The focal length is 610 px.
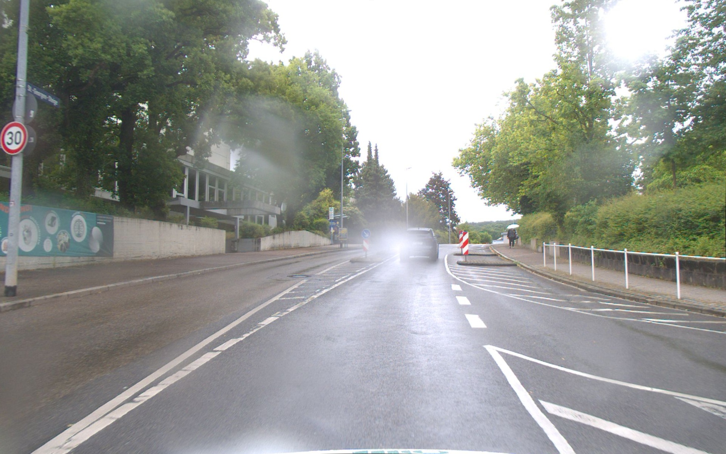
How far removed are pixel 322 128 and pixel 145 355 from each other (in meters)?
36.8

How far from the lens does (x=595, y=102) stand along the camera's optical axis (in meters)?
28.6

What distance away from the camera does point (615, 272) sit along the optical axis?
20010mm

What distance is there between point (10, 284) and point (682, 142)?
20.9 meters

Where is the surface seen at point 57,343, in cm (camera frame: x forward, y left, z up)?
(786, 401, -148)

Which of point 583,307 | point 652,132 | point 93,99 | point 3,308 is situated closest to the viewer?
point 3,308

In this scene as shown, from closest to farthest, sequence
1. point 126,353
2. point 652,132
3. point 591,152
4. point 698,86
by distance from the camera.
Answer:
point 126,353
point 698,86
point 652,132
point 591,152

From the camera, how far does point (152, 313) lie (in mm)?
10617

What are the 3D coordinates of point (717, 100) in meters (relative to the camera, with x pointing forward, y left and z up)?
(20.78, -11.86, 3.97)

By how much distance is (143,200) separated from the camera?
25.6 meters

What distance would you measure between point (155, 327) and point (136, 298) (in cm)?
379

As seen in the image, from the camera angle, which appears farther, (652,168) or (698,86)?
(652,168)

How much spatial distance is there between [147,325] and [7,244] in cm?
1016

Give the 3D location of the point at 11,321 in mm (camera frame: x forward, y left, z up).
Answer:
(9459, 5545, -1440)

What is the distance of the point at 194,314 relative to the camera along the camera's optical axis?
10.6 metres

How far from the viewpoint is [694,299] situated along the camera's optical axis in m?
13.2

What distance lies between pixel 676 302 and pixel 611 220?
396 inches

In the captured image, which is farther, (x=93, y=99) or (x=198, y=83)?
(x=198, y=83)

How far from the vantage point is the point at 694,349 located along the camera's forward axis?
8.20 metres

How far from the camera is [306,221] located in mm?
59466

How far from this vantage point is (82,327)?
9038mm

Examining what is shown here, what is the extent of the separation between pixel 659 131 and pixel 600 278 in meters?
5.85

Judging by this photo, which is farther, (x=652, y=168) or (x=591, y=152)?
(x=591, y=152)
